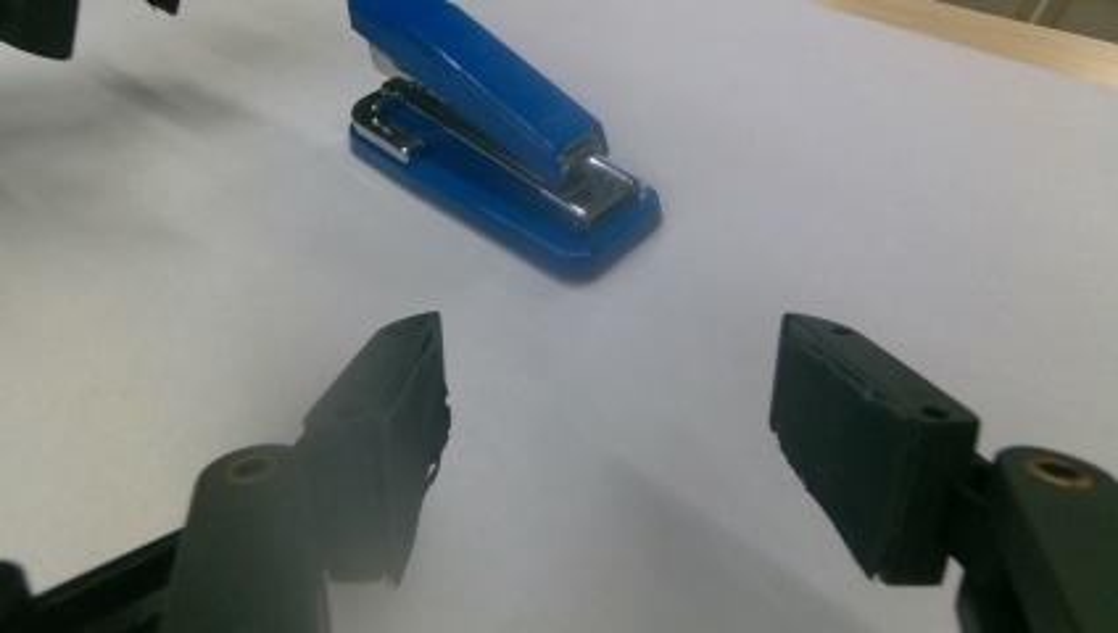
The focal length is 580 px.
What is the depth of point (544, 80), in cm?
19.0
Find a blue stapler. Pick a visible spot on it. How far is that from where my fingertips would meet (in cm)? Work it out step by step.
Where the fingertips would meet: pixel (603, 349), depth ≈ 11.2 cm
Blue stapler: pixel (470, 130), depth ≈ 20.5 cm
Forward = object depth - fingertip depth = 20.5 - 11.2 = 9.3 cm
Right of the fingertips ≈ -4.0 cm
Down from the fingertips ≈ -7.3 cm
Distance = √(forward² + right² + down²) = √(9.3² + (-4.0)² + (-7.3)²) = 12.5 cm
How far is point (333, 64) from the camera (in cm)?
29.3
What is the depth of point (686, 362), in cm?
16.6
